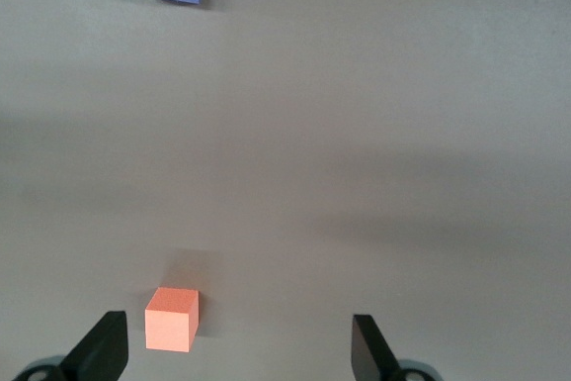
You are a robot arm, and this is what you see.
### With pixel x growing to the right, is the orange block near [172, 318]'s x-coordinate larger or smaller than the gripper's in the camera image?
(1) larger
(2) smaller
2

### Which way should the camera pan to bring the orange block near [172, 318] to the middle of the frame: right or left?
(1) right
(2) left
2

